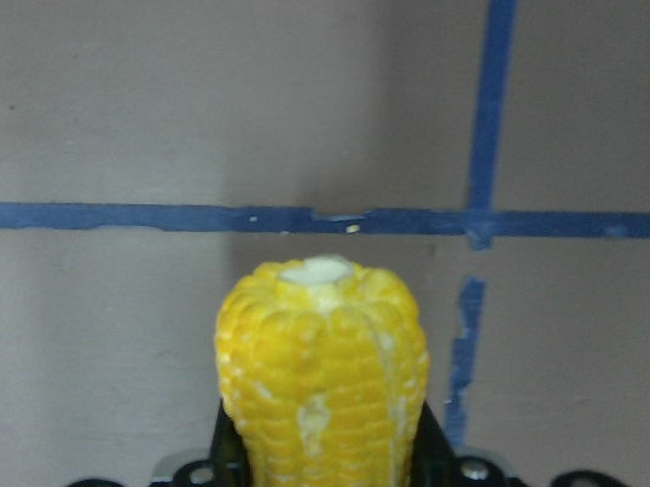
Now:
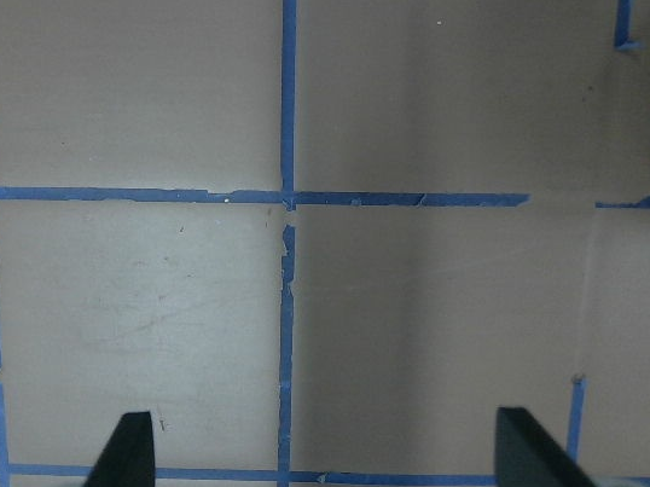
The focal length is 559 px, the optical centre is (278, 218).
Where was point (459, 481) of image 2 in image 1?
out of view
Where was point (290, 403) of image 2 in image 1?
out of view
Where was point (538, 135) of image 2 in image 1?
out of view
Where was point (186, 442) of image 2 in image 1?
out of view
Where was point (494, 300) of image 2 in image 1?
out of view
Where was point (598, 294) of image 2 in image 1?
out of view
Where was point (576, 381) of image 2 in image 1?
out of view
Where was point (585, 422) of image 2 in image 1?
out of view
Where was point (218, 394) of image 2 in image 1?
out of view
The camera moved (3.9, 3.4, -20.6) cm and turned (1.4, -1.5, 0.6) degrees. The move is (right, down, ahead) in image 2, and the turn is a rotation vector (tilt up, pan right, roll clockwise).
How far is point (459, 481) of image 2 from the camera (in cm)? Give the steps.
In image 1: out of view, so can't triangulate
Estimated depth ≈ 47.2 cm
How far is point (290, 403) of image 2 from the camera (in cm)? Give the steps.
In image 1: out of view, so can't triangulate
Estimated depth ≈ 46.2 cm
